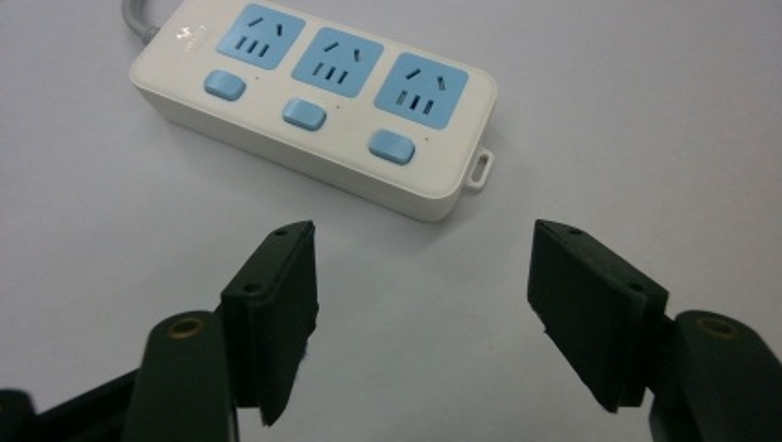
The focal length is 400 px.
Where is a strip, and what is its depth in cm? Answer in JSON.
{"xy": [316, 102], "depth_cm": 17.8}
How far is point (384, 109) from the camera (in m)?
0.175
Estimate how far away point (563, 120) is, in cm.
20.7
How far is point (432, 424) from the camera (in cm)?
15.7
